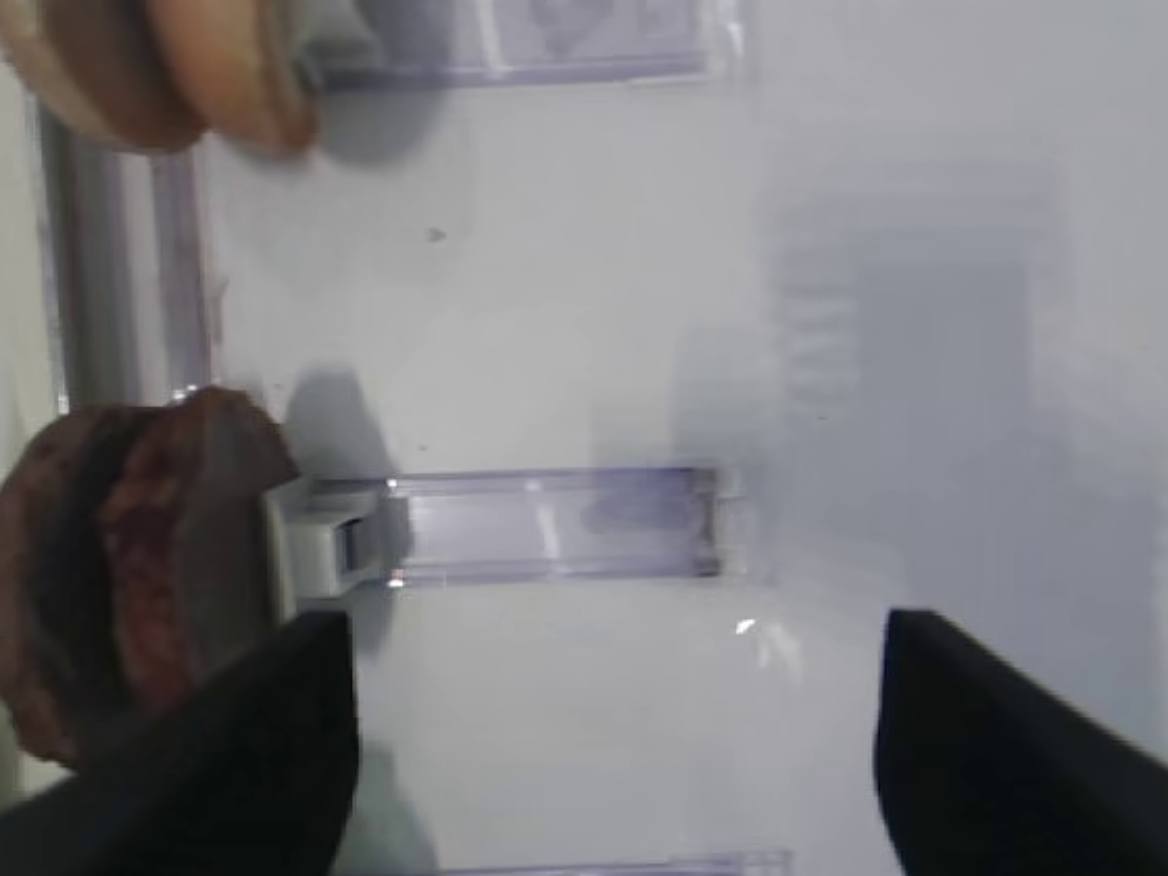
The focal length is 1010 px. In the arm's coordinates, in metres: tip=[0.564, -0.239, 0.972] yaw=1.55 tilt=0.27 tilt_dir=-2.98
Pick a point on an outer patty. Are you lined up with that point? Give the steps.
Outer patty: pixel (44, 589)
Going straight down, the gripper lands at: (643, 480)
Gap right in the picture ≈ -0.130 m
Gap up in the picture ≈ -0.015 m
Picture right, in the arm's axes = (cos(yaw), sin(yaw)) = (cos(1.55), sin(1.55)) = (0.021, 1.000)
Picture up, in the arm's axes = (-sin(yaw), cos(yaw)) = (-1.000, 0.021)
Move = gap right * picture right + gap up * picture up = -0.130 * (0.021, 1.000) + (-0.015) * (-1.000, 0.021) = (0.012, -0.130) m
New position = tip + move = (0.564, -0.239) + (0.012, -0.130) = (0.576, -0.369) m
Length of the move = sqrt(0.012^2 + (-0.130)^2) = 0.131 m
Lined up (within 0.02 m)? 0.131 >= 0.02, so no
